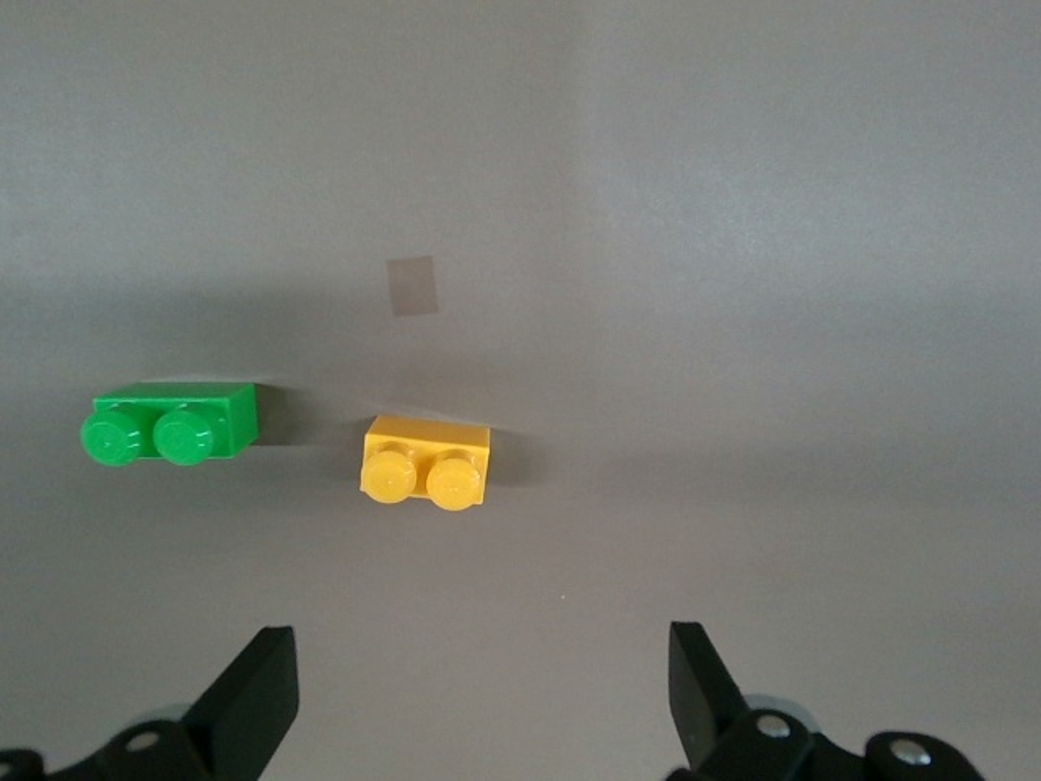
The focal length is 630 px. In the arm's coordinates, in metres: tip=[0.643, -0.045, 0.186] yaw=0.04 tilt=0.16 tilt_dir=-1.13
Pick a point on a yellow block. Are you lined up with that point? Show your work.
Yellow block: at (428, 459)
Going straight down, the gripper lands at: (484, 448)
Offset right in the image ≈ -0.028 m
Offset up in the image ≈ -0.004 m
Image right, in the arm's axes = (cos(yaw), sin(yaw)) = (cos(0.04), sin(0.04)) = (0.999, 0.040)
Image up, in the arm's axes = (-sin(yaw), cos(yaw)) = (-0.040, 0.999)
Move = offset right · image right + offset up · image up = -0.028 · (0.999, 0.040) + (-0.004) · (-0.040, 0.999) = (-0.028, -0.005) m
Target = tip + move = (0.643, -0.045) + (-0.028, -0.005) = (0.615, -0.050) m
Distance to move = √((-0.028)² + (-0.005)²) = 0.028 m
Lined up (within 0.02 m)? 0.028 ≥ 0.02, so no
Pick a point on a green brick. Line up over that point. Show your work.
Green brick: at (186, 423)
Going straight down, the gripper lands at: (484, 448)
Offset right in the image ≈ -0.134 m
Offset up in the image ≈ 0.024 m
Image right, in the arm's axes = (cos(yaw), sin(yaw)) = (cos(0.04), sin(0.04)) = (0.999, 0.040)
Image up, in the arm's axes = (-sin(yaw), cos(yaw)) = (-0.040, 0.999)
Move = offset right · image right + offset up · image up = -0.134 · (0.999, 0.040) + 0.024 · (-0.040, 0.999) = (-0.135, 0.019) m
Target = tip + move = (0.643, -0.045) + (-0.135, 0.019) = (0.508, -0.026) m
Distance to move = √((-0.135)² + 0.019²) = 0.136 m
Already lined up (within 0.02 m)? 0.136 ≥ 0.02, so no
